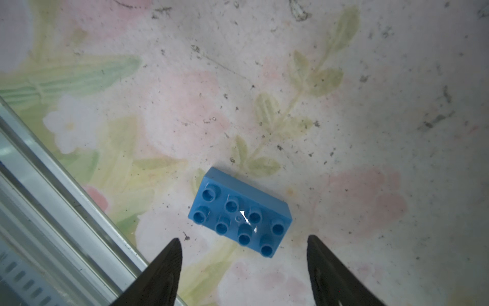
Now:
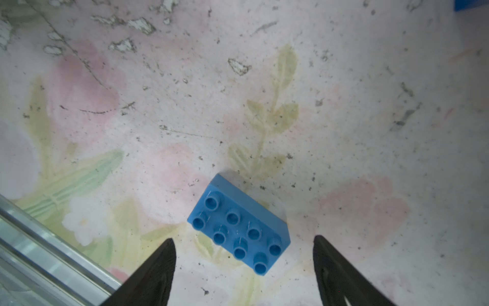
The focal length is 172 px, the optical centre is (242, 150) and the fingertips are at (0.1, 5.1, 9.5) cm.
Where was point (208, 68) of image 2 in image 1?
[266, 1]
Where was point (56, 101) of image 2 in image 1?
out of view
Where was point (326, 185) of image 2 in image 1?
[341, 163]
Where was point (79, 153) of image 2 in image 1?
[86, 45]
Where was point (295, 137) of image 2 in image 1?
[329, 106]
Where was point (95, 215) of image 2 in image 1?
[86, 122]
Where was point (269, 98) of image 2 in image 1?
[317, 56]
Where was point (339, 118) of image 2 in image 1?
[377, 101]
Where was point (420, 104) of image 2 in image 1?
[453, 113]
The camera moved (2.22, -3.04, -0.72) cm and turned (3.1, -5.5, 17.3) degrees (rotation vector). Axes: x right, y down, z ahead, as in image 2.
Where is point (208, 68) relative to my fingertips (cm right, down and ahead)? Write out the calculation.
Same point in image 1: (266, 1)
Lens distortion: small
With the camera's turn undone = (266, 1) rotated by (-3.1, 5.5, -17.3) degrees = (239, 13)
Parallax in y = 13 − 68 = -55 px
Pixels from centre = 13 − 150 = -137 px
Depth = (focal length × move down − pixels from centre × move ahead) ÷ parallax = (172 × (-3.04) − (-137) × (-0.72)) ÷ (-55) = (-522.88 − 98.64) ÷ (-55) = -621.52 ÷ (-55) = 11.3 cm
Right of the camera ≈ -2.2 cm
Down from the camera ≈ -5.0 cm
Offset = (right, down, depth) − fingertips = (-2.2, -5.0, 11.3) − (0.1, 5.1, 9.5) = (-2.3, -10.1, 1.8) cm
Between the fingers? no
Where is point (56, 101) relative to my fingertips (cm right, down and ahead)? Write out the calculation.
Same point in image 1: out of view, so can't triangulate
Estimated depth ≈ 13.4 cm
Right of the camera ≈ -14.6 cm
Down from the camera ≈ -3.5 cm
Offset = (right, down, depth) − fingertips = (-14.6, -3.5, 13.4) − (0.1, 5.1, 9.5) = (-14.7, -8.6, 3.9) cm
Between the fingers? no
